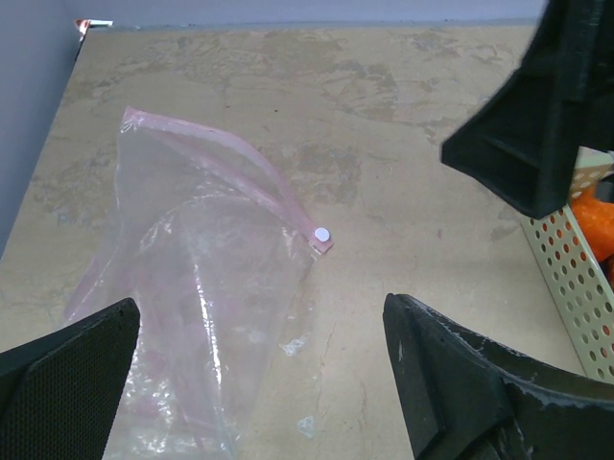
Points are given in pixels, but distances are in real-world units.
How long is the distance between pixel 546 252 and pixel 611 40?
0.301 metres

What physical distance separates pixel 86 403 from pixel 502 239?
42.8 centimetres

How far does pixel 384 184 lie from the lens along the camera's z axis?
0.468 meters

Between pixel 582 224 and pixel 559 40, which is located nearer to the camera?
pixel 559 40

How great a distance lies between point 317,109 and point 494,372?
1.560 feet

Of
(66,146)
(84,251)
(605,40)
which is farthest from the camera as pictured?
(66,146)

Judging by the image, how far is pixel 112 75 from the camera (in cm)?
55.5

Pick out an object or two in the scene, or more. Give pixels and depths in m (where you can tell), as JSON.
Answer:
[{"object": "white slider", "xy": [320, 233], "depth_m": 0.432}, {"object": "clear zip-top bag", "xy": [193, 278]}]

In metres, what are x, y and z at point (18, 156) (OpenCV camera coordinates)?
(-0.355, -0.090, 0.489)

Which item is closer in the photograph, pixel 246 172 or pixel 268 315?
pixel 268 315

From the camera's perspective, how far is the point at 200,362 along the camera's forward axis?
38.0 cm

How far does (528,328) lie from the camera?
0.394 m

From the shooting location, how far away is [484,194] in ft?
1.515

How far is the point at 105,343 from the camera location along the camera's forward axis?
106 millimetres

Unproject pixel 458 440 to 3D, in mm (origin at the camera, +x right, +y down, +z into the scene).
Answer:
(32, 45, 88)

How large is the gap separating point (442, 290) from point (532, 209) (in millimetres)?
242

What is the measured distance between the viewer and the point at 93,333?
0.101 metres

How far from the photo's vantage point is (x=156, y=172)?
0.480 meters
